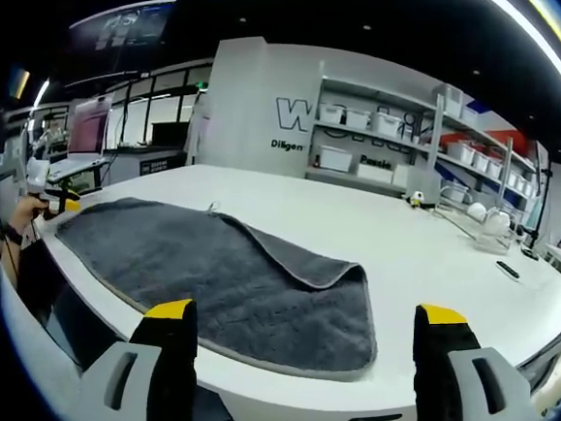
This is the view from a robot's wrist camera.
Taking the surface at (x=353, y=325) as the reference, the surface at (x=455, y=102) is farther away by 1.398 meters.
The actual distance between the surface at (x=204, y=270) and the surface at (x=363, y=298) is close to 0.248 meters.
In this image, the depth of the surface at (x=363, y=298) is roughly 0.271 meters.
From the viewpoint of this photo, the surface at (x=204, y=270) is 0.299 meters away.
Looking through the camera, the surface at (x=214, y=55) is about 2.907 meters away.
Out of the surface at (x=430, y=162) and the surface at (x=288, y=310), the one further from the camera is the surface at (x=430, y=162).
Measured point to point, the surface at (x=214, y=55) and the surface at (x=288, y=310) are 4.233 meters apart.
